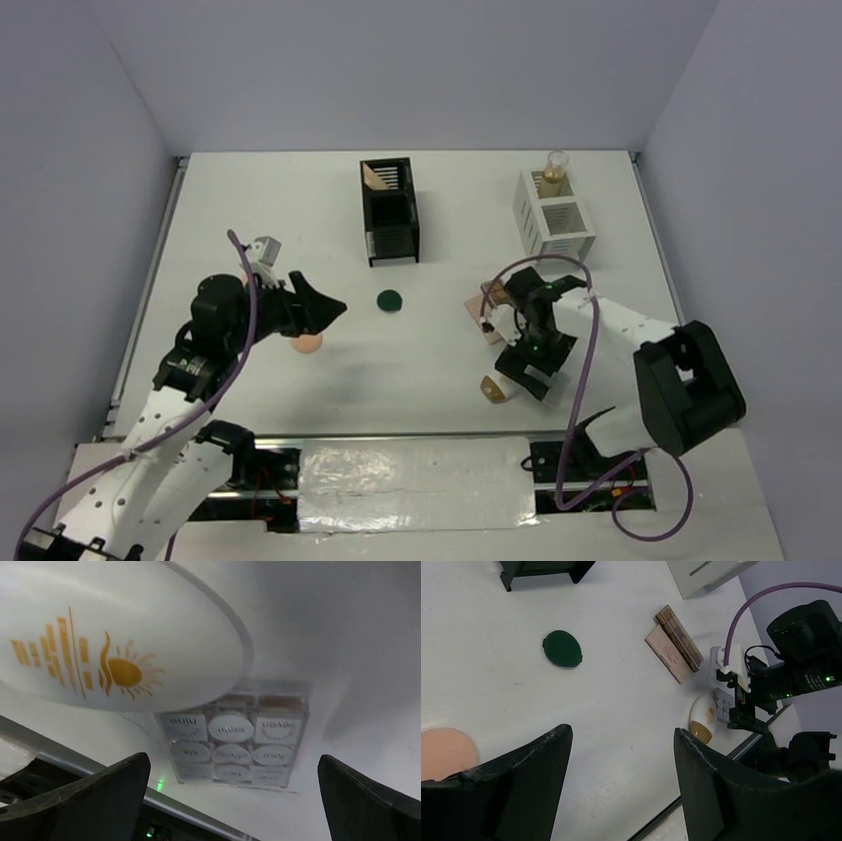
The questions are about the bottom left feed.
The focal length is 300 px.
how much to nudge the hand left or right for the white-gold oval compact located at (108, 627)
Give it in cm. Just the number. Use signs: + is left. +3.0
